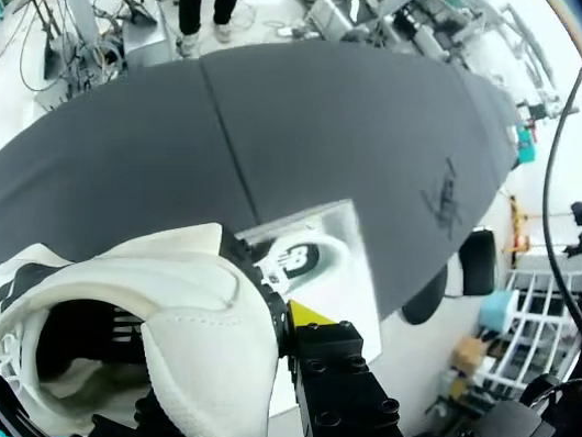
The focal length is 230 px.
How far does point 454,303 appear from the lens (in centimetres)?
178.9

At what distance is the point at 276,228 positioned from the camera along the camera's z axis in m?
0.309

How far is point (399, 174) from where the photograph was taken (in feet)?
1.677

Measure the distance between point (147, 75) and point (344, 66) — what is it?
0.451 meters

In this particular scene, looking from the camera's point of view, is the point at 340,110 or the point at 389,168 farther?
the point at 389,168

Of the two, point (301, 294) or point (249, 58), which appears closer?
point (301, 294)

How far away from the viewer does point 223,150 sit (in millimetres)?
365

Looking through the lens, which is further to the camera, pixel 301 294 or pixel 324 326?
pixel 301 294

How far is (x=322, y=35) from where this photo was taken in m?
1.351

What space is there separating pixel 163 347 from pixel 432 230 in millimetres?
655

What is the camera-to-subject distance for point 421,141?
0.562m

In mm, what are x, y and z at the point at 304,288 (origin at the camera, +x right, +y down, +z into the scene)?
(21, 100, 323)

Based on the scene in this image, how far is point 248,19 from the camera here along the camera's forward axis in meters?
1.193

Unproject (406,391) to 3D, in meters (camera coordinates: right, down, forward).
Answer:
(1.171, 1.668, 1.573)

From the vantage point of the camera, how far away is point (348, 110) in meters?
0.468

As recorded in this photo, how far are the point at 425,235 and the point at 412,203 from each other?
0.321 ft

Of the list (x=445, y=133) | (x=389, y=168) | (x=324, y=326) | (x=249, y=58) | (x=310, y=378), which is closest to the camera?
(x=310, y=378)

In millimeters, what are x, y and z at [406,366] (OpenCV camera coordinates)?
(1043, 1282, 1542)

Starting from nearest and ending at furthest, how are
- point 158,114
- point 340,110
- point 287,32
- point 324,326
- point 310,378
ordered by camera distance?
point 310,378 < point 324,326 < point 158,114 < point 340,110 < point 287,32

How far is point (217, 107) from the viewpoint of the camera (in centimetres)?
36.4

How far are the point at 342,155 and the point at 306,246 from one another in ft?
0.695

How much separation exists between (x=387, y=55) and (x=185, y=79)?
0.608m

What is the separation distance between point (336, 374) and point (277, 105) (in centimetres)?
43.4
